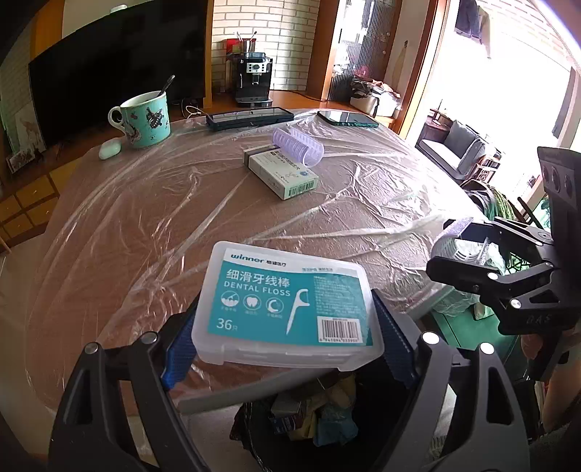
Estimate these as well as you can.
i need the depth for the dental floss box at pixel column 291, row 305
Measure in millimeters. approximately 87 millimeters
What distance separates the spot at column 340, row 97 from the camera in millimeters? approximately 1504 millimeters
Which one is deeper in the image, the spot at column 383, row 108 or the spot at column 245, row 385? the spot at column 383, row 108
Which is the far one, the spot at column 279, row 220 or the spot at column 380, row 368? the spot at column 380, row 368
